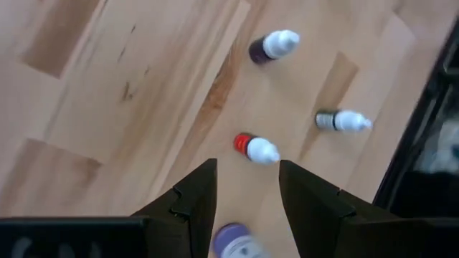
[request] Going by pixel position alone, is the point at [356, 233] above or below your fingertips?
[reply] In the photo, the point at [356, 233] is below the fingertips.
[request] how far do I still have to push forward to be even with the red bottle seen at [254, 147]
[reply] Approx. 4.9 cm.
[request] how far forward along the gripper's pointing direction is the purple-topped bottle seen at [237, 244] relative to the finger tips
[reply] 4.0 cm along the approach axis.
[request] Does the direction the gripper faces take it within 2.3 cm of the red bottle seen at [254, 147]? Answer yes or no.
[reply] yes
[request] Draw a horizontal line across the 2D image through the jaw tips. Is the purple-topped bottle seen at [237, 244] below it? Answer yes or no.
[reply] Yes.
